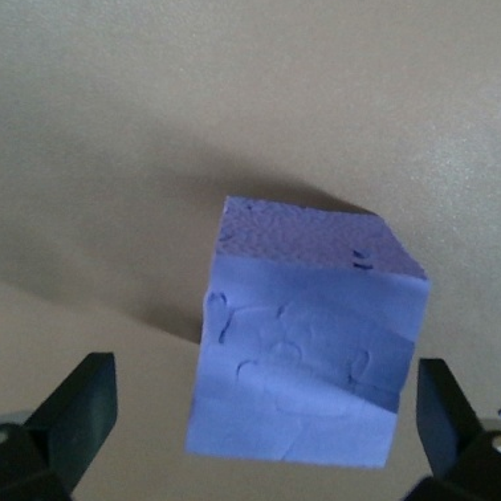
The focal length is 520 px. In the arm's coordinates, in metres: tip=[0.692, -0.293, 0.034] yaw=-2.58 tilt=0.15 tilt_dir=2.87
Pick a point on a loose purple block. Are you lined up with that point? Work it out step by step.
Loose purple block: pixel (301, 351)
Going straight down, the gripper lands at: (267, 384)
Offset right in the picture ≈ 0.009 m
Offset up in the picture ≈ 0.022 m
Picture right, in the arm's axes = (cos(yaw), sin(yaw)) = (cos(-2.58), sin(-2.58)) = (-0.846, -0.533)
Picture up, in the arm's axes = (-sin(yaw), cos(yaw)) = (0.533, -0.846)
Move = offset right × picture right + offset up × picture up = 0.009 × (-0.846, -0.533) + 0.022 × (0.533, -0.846) = (0.004, -0.023) m
Goal = tip + move = (0.692, -0.293) + (0.004, -0.023) = (0.696, -0.316) m
Distance to move = √(0.004² + (-0.023)²) = 0.023 m
Lined up (within 0.02 m)? 0.023 ≥ 0.02, so no
